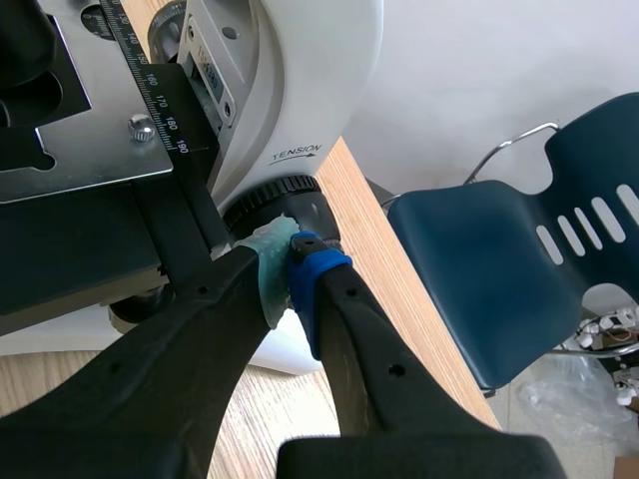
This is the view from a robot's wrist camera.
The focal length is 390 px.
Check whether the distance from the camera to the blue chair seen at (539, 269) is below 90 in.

Yes.

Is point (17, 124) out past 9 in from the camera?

No.

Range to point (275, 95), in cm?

13.7 cm.

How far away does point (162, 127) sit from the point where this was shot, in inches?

5.4 in.

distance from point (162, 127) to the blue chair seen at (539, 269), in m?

1.024 m.

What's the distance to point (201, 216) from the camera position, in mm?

131 mm.

